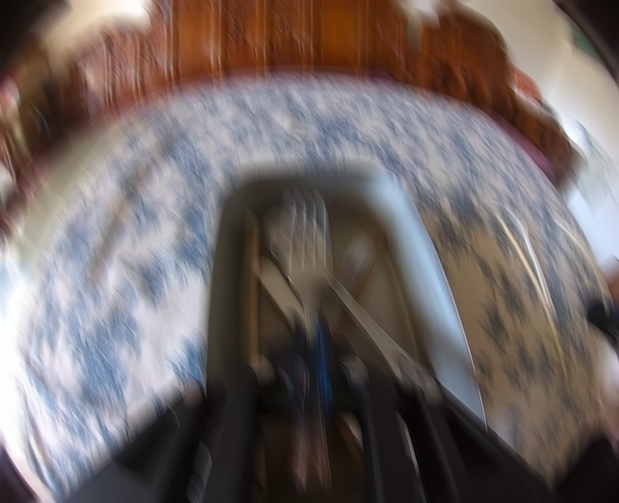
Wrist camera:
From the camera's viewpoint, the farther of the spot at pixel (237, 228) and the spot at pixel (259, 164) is the spot at pixel (259, 164).
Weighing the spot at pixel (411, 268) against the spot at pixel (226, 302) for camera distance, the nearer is the spot at pixel (226, 302).
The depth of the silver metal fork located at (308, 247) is 146 mm.
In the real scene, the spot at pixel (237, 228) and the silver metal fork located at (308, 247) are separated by 53 mm, point to point.
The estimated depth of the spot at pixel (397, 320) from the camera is 152 mm.
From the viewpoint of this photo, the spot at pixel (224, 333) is 115 mm away.
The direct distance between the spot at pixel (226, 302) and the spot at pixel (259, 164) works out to 172 mm.
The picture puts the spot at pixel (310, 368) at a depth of 98 mm.
